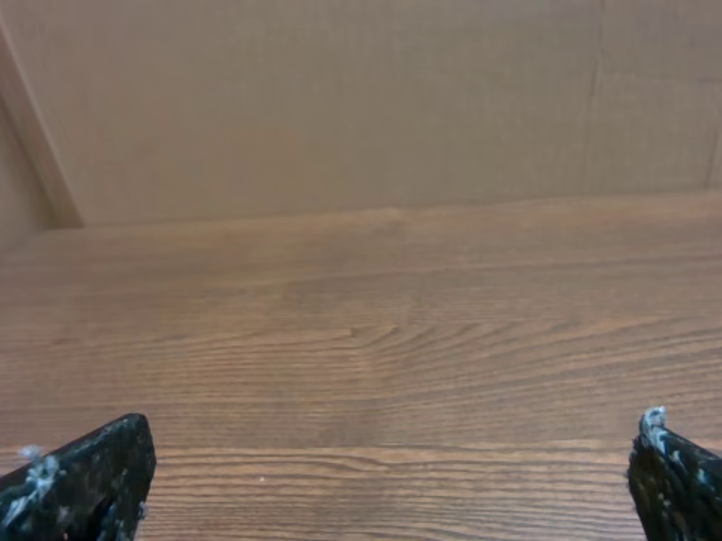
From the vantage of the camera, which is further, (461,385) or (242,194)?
(242,194)

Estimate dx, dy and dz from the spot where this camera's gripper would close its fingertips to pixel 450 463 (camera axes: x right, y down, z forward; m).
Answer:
(0.047, 0.080, 0.189)

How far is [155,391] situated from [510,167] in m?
0.449

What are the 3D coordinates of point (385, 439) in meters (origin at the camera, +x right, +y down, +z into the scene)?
(0.016, 0.107, 0.307)

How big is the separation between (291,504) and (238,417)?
0.086 m

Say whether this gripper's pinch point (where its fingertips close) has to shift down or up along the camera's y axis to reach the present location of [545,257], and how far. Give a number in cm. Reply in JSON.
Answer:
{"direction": "up", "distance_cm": 4.6}

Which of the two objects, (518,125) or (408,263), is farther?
(518,125)

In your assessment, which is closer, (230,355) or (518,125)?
(230,355)

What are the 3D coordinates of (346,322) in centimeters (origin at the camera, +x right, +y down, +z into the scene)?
(-1.1, 4.5, 42.2)

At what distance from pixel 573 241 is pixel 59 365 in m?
0.490

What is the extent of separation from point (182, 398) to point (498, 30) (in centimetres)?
47.1

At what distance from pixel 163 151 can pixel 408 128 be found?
1.027ft

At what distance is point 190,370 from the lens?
39.7 centimetres

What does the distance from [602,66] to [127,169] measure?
593mm

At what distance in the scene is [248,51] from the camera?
22.19 inches

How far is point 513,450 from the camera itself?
28.5 cm

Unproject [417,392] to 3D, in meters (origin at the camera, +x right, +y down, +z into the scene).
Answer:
(0.040, 0.085, 0.338)

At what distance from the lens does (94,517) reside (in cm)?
8.4

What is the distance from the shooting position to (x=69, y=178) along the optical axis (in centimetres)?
68.1

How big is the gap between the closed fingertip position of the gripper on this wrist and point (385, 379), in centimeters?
26.3

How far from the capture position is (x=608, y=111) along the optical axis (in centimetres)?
53.5

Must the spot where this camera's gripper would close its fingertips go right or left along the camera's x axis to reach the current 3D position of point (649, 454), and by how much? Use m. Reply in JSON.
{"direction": "right", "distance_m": 0.046}

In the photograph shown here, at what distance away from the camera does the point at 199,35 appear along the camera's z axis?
563 mm

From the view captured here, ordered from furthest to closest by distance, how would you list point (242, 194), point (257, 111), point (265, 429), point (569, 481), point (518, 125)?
point (242, 194) > point (257, 111) > point (518, 125) > point (265, 429) > point (569, 481)

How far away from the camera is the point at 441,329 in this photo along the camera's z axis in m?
0.395

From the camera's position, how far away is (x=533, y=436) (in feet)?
0.951

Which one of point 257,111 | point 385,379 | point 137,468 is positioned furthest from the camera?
point 257,111
